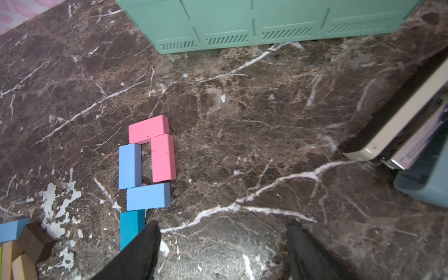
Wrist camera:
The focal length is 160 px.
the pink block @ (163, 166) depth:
21.8 centimetres
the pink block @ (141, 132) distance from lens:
23.7 centimetres
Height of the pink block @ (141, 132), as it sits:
1.6 centimetres
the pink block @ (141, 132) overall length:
6.5 centimetres
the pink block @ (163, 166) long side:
6.0 centimetres
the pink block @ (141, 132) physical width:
2.9 centimetres
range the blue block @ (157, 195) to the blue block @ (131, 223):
5.2 centimetres
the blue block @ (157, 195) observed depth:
21.2 centimetres
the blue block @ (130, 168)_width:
3.3 centimetres
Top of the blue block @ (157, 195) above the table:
1.5 centimetres
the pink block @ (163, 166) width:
3.3 centimetres
